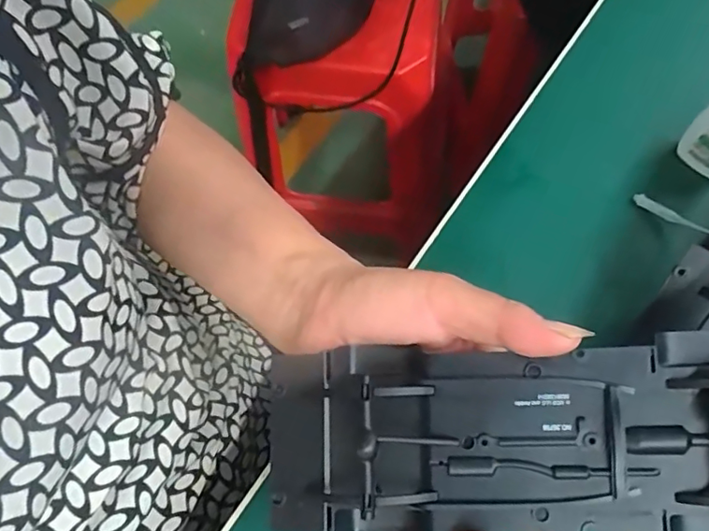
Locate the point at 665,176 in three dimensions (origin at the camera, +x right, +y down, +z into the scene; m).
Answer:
(0.191, -0.054, 0.320)

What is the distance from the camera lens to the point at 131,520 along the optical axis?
264 millimetres

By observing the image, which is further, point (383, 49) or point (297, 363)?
point (383, 49)

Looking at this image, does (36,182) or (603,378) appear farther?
(36,182)

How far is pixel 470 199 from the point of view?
12.78 inches

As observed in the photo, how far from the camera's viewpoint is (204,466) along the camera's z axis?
328mm

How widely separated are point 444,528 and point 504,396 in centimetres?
5.5

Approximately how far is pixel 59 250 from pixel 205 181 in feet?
0.287

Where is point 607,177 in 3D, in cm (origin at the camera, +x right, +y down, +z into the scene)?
(15.5, -5.3, 32.4)

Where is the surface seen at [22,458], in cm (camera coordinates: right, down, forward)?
(-12.4, 7.5, 21.9)

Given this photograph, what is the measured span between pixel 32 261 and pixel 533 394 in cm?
19.7

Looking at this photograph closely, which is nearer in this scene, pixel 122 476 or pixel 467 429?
pixel 467 429

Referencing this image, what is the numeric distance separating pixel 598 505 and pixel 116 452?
219mm

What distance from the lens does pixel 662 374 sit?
18.4 cm

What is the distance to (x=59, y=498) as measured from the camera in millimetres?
256

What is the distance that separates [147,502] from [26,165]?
16.0 cm

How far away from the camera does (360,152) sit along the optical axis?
1500mm

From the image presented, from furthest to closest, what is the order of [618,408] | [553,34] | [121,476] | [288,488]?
1. [553,34]
2. [121,476]
3. [288,488]
4. [618,408]

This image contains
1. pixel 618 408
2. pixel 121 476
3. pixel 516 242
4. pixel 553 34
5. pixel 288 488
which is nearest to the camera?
pixel 618 408

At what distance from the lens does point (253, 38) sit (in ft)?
2.465

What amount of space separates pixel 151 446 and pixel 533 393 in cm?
19.6

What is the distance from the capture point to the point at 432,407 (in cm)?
20.7

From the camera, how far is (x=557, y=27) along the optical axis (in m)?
0.827
